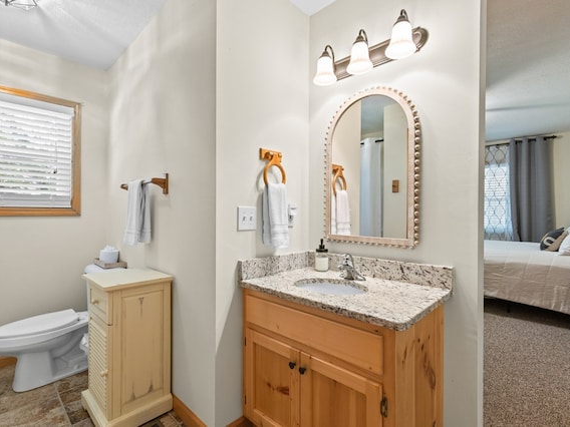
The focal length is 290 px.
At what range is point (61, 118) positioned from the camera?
2464mm

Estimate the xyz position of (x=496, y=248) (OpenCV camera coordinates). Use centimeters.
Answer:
(277, 45, 374)

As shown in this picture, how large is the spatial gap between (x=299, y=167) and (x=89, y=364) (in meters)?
1.72

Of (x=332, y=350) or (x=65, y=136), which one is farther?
(x=65, y=136)

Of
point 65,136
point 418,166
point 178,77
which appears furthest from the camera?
point 65,136

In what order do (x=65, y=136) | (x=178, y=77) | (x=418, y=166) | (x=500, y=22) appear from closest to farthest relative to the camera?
1. (x=418, y=166)
2. (x=178, y=77)
3. (x=500, y=22)
4. (x=65, y=136)

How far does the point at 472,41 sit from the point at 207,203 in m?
1.40

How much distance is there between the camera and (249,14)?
1553mm

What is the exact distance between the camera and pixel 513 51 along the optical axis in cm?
235

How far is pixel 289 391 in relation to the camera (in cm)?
127

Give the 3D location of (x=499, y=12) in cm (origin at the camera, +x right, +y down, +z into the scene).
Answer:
(146, -137, 194)

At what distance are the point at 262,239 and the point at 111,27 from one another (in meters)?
1.85

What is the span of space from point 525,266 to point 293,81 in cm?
328

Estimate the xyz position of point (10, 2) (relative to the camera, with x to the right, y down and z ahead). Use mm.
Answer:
(-1668, -1285, 1767)

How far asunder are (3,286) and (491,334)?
4256 mm

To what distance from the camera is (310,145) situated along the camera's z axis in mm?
1874

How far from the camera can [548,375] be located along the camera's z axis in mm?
2092

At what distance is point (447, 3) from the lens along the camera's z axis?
50.9 inches

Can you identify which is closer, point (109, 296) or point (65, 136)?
point (109, 296)

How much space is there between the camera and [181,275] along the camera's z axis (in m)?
1.65

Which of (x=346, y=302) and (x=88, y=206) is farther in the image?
(x=88, y=206)

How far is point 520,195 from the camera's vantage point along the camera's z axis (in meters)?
4.91

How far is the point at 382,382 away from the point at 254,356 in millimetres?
705
